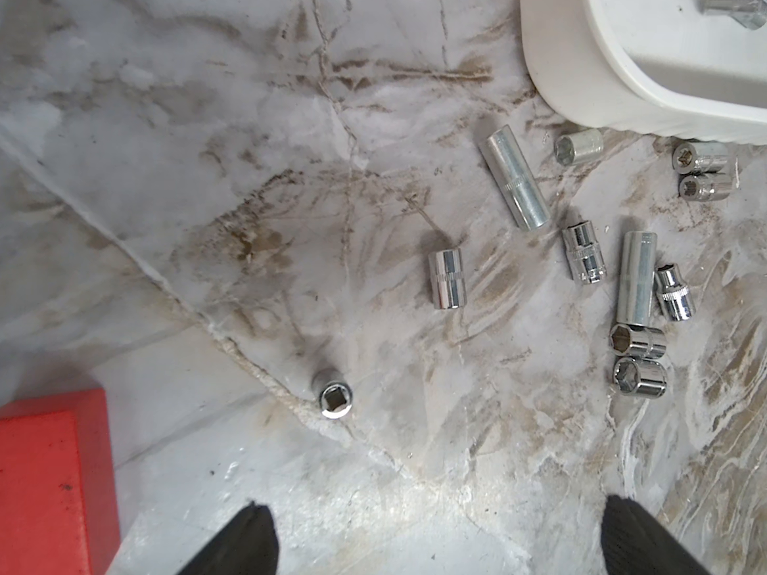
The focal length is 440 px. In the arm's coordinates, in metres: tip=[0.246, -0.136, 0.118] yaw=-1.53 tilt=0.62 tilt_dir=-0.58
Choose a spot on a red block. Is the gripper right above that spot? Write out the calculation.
Red block: pixel (37, 467)
Spot straight below the gripper: (347, 403)
Offset right in the image ≈ -0.099 m
Offset up in the image ≈ -0.002 m
Image right, in the arm's axes = (cos(yaw), sin(yaw)) = (cos(-1.53), sin(-1.53)) = (0.041, -0.999)
Image up, in the arm's axes = (-sin(yaw), cos(yaw)) = (0.999, 0.041)
Move = offset right · image right + offset up · image up = -0.099 · (0.041, -0.999) + (-0.002) · (0.999, 0.041) = (-0.006, 0.099) m
New position = tip + move = (0.246, -0.136) + (-0.006, 0.099) = (0.240, -0.037) m
Distance to move = √((-0.006)² + 0.099²) = 0.099 m
Lined up (within 0.02 m)? 0.099 ≥ 0.02, so no
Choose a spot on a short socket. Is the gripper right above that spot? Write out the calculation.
Short socket: pixel (585, 259)
Spot straight below the gripper: (347, 403)
Offset right in the image ≈ 0.117 m
Offset up in the image ≈ 0.060 m
Image right, in the arm's axes = (cos(yaw), sin(yaw)) = (cos(-1.53), sin(-1.53)) = (0.041, -0.999)
Image up, in the arm's axes = (-sin(yaw), cos(yaw)) = (0.999, 0.041)
Move = offset right · image right + offset up · image up = 0.117 · (0.041, -0.999) + 0.060 · (0.999, 0.041) = (0.065, -0.114) m
New position = tip + move = (0.246, -0.136) + (0.065, -0.114) = (0.311, -0.250) m
Distance to move = √(0.065² + (-0.114)²) = 0.131 m
Lined up (within 0.02 m)? 0.131 ≥ 0.02, so no
